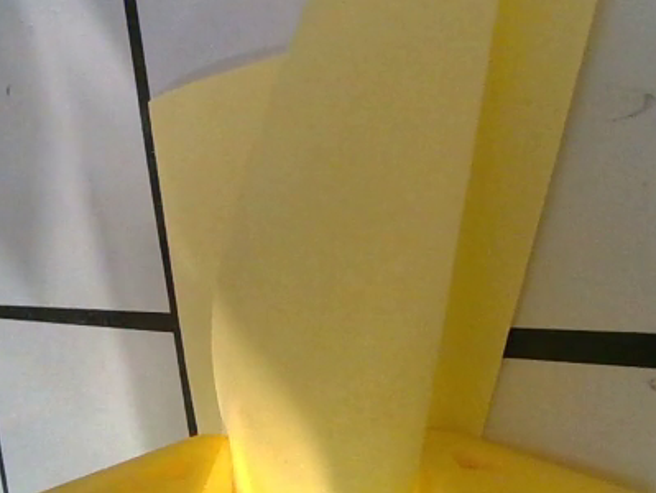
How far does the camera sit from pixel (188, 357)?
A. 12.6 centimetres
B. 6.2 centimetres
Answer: A.
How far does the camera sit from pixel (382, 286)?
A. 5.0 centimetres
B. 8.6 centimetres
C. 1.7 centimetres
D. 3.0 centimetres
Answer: B.
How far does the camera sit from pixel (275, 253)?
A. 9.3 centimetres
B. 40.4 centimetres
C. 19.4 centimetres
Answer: A.
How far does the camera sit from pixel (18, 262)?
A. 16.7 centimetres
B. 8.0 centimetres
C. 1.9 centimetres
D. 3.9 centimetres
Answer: A.
